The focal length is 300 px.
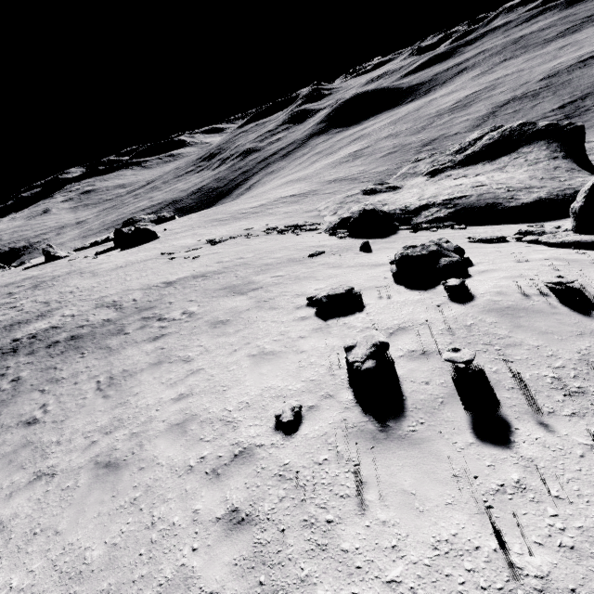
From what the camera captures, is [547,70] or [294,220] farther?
[547,70]

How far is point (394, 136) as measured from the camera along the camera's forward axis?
236ft

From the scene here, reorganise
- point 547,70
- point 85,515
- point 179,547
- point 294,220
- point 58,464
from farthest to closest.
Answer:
point 547,70, point 294,220, point 58,464, point 85,515, point 179,547

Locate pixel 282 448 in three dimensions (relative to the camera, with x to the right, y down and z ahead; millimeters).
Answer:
(-233, 2461, 4816)

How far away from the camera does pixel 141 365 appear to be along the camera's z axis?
34.0ft

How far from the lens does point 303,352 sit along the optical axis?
7.50 metres

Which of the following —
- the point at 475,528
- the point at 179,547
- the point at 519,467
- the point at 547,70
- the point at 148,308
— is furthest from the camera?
the point at 547,70

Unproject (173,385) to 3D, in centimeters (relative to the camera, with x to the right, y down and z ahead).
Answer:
(-352, 252, 845)

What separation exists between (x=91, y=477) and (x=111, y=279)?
20183 mm

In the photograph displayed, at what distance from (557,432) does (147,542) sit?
19.6ft

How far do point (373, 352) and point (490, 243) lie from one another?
1094 centimetres

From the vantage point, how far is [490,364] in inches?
205

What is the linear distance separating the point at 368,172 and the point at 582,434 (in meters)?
56.1

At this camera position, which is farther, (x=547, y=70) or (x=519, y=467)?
(x=547, y=70)

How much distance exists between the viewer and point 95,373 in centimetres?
1098

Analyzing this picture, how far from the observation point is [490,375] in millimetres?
5008

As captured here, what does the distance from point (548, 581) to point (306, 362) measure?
492cm

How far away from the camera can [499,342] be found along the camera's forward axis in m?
5.58

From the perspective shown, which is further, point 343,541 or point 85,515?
point 85,515

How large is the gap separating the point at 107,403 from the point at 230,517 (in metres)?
6.81

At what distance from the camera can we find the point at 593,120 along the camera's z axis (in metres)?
38.4

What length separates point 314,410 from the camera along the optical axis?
538 cm

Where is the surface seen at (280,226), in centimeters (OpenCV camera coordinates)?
(-181, -780, 3306)
